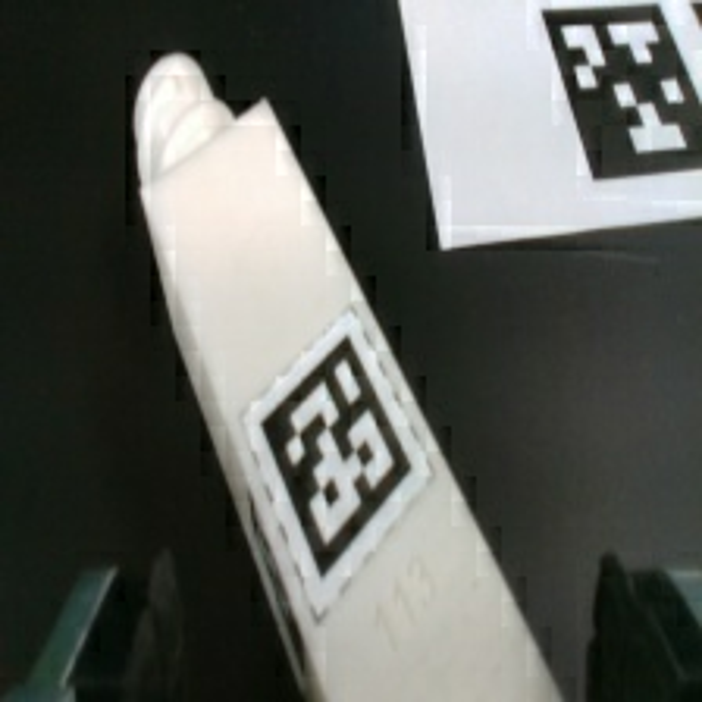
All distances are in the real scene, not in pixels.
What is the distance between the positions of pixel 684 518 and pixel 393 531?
0.08 m

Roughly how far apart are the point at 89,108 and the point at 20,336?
4.8cm

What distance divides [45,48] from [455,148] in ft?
0.44

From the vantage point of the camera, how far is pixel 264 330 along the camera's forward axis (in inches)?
3.71

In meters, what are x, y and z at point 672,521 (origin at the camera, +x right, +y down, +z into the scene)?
(0.076, 0.024, 0.120)

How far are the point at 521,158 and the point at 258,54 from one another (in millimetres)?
88

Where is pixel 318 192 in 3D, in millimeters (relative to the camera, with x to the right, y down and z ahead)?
(-11, -26, 147)

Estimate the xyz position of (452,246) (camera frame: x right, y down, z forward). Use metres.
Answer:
(0.028, -0.016, 0.143)

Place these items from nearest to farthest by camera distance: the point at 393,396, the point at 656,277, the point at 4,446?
the point at 393,396 → the point at 4,446 → the point at 656,277

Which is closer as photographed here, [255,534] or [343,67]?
[255,534]

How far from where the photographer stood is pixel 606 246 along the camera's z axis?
0.15m

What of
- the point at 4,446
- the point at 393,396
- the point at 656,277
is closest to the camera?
the point at 393,396

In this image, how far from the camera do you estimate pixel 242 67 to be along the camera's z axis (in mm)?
162

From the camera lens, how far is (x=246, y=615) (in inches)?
4.21

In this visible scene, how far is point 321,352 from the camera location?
0.305 ft

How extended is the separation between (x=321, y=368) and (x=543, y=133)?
0.10 m

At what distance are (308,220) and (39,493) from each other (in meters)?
0.07

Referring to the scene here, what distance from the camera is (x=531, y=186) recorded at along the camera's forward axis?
15.3cm

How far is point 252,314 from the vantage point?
9.5 cm

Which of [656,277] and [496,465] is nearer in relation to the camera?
[496,465]

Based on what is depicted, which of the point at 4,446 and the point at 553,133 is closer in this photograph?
the point at 4,446

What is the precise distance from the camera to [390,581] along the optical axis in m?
0.08

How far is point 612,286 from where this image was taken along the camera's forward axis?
142 mm
